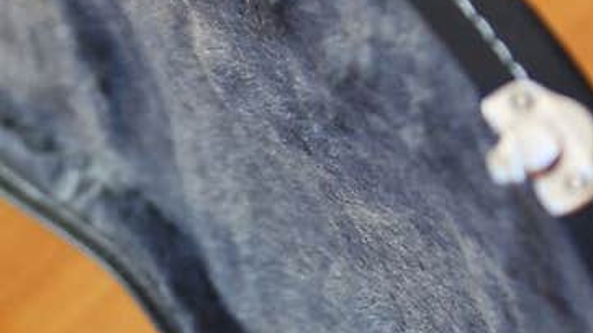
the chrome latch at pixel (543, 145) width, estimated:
0.05 m
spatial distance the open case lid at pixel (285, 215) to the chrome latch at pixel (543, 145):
0.29 m
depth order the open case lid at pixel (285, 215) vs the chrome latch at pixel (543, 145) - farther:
the open case lid
